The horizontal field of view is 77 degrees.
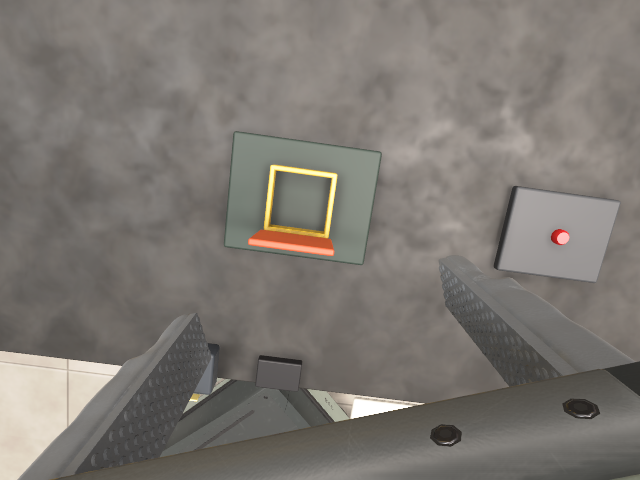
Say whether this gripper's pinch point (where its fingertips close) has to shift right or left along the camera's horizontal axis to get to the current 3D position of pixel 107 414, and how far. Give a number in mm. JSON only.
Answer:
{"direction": "left", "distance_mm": 61}

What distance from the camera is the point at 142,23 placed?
38.3 centimetres

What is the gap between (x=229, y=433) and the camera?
1159 millimetres

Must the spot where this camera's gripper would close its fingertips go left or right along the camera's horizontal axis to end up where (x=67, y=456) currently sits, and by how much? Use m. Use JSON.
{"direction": "left", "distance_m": 0.062}

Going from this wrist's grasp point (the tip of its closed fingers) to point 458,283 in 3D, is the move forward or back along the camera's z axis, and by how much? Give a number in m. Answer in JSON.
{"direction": "back", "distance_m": 0.031}

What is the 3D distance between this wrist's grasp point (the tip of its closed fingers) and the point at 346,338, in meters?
0.284

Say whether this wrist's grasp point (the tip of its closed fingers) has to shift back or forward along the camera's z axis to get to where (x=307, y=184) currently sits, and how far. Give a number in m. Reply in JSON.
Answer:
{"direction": "forward", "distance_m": 0.223}

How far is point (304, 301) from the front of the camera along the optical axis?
0.444m

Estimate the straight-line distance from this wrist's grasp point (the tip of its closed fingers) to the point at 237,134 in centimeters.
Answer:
26.6

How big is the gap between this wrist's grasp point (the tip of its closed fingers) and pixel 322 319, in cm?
27.2

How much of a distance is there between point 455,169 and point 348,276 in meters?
0.158

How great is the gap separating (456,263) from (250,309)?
0.320 m

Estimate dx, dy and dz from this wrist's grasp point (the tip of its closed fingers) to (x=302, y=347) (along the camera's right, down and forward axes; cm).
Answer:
(-2.1, 9.1, 27.4)

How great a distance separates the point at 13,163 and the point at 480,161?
1.576ft

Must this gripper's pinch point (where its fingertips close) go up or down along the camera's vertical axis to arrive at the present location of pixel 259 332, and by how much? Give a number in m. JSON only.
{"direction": "down", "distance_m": 0.073}

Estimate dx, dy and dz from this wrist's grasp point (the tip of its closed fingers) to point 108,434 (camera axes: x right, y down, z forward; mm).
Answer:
(-57, 20, -77)

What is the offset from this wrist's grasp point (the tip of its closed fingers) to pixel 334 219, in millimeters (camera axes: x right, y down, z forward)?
(14, -53, 231)

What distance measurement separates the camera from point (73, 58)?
0.390 m

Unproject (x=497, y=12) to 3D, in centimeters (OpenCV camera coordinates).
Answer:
(16.9, -21.6, 38.0)

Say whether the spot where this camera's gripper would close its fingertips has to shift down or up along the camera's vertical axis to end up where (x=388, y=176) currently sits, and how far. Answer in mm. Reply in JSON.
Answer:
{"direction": "up", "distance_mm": 98}
